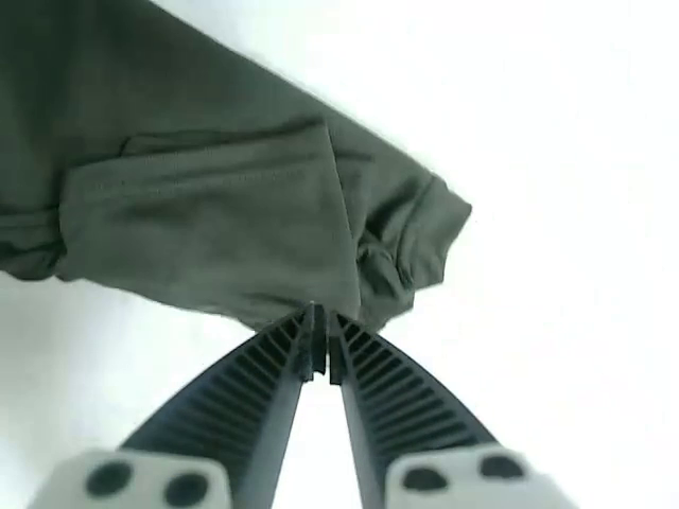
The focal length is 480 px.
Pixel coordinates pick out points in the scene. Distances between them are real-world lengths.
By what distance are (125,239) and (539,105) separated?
20.7 cm

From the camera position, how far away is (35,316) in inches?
9.35

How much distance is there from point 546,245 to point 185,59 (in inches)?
7.79

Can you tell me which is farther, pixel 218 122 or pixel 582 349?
pixel 582 349

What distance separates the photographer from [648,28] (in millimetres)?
230

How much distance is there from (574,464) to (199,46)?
0.988 feet

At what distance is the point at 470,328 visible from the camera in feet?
0.844

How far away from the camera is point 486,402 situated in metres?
0.268

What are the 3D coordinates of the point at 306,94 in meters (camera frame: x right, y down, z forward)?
(-0.021, -0.074, 0.223)

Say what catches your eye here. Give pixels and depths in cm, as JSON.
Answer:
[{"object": "dark shirt", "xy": [213, 191], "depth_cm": 22.5}]

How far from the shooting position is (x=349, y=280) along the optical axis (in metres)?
0.234

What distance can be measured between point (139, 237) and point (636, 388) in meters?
0.278

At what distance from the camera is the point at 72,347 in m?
0.242

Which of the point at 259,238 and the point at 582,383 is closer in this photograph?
the point at 259,238

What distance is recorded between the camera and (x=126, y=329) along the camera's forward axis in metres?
0.242

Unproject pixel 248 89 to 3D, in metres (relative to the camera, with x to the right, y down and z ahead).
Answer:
(-0.047, -0.076, 0.219)

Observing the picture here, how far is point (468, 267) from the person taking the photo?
250 millimetres
